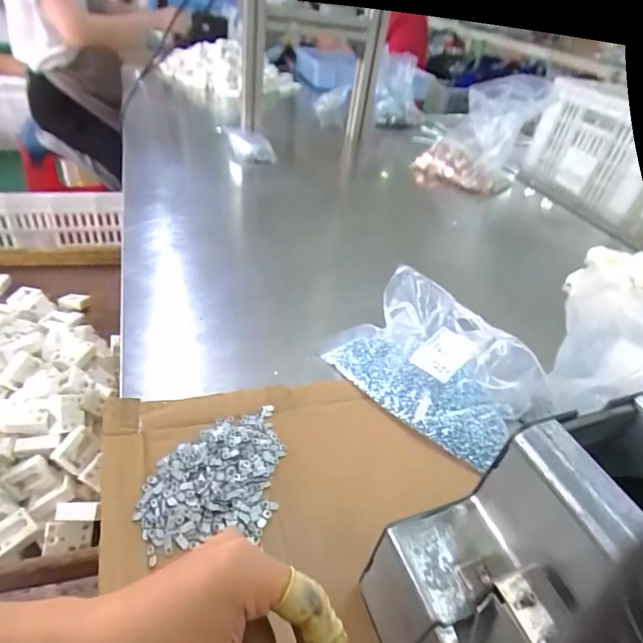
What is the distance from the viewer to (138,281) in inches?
20.38

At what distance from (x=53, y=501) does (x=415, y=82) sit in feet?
4.25

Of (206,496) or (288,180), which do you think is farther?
(288,180)

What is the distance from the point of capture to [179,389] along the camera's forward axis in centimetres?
40.1

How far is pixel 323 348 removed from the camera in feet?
1.48

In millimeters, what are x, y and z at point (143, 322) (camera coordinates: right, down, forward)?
(-186, 1, 460)

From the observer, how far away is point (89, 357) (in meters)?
0.49

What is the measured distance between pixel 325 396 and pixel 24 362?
12.34 inches

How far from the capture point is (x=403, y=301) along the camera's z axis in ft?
1.55

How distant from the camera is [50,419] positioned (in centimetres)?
41.3

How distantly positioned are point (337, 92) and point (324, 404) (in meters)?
1.29

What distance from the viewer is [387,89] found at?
1.25 m

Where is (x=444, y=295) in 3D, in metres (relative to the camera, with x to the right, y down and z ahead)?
(0.130, -0.027, 0.464)

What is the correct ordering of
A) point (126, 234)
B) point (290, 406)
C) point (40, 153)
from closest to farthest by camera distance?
point (290, 406) → point (126, 234) → point (40, 153)

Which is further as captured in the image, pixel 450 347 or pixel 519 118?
pixel 519 118

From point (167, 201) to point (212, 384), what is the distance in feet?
1.31

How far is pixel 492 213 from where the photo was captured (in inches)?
34.99

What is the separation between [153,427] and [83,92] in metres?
2.07

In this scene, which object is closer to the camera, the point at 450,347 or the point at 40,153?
the point at 450,347

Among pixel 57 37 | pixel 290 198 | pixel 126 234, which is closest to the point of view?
pixel 126 234

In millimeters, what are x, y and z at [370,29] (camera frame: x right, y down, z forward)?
(102, -609, 917)

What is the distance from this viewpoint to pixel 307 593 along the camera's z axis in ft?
0.66

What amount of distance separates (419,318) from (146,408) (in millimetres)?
270
